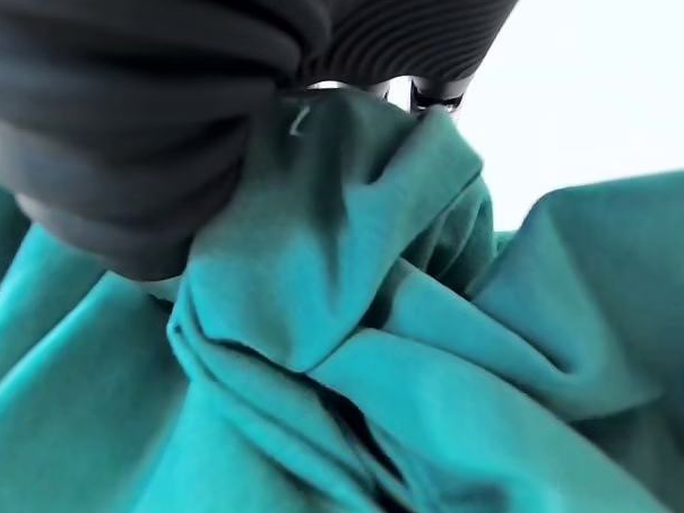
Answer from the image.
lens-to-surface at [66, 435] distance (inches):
3
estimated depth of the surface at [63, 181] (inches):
2
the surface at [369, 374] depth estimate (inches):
3
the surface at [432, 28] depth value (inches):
3
